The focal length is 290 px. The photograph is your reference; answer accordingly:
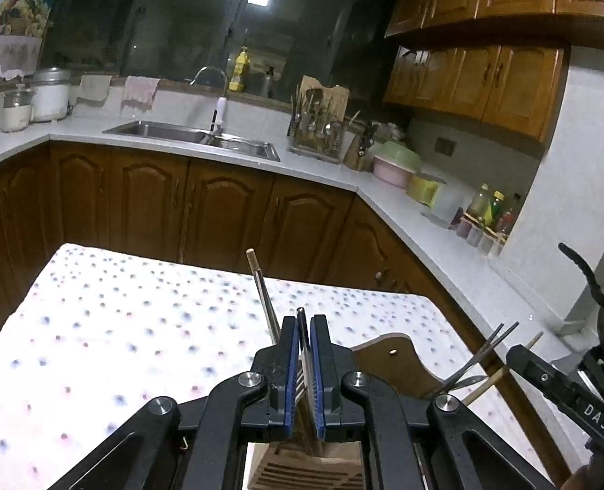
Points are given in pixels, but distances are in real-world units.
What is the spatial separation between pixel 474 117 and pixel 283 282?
3.237 feet

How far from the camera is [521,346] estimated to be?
157 mm

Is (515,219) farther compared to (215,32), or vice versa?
(215,32)

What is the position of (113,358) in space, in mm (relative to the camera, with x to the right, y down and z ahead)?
(-225, 134, 272)

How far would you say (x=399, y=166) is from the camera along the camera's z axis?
1480mm

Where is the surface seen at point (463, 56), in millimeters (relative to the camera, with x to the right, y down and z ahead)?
(722, -850, 942)

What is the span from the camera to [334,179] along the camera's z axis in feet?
3.95

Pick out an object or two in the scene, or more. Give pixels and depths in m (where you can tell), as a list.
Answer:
- wooden holder (309, 472): 0.164 m
- fork (302, 350)

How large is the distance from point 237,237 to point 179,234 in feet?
0.85

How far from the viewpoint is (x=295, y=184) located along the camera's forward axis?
118.1 cm

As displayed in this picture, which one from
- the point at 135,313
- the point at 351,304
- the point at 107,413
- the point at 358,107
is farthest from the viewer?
the point at 358,107

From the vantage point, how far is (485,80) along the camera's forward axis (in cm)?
83.8

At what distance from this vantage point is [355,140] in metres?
1.55

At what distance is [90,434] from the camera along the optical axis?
180mm

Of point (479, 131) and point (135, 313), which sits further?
point (479, 131)

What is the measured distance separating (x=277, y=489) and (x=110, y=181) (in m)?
1.23

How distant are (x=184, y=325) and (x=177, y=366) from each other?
71mm

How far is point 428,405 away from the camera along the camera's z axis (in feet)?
0.22
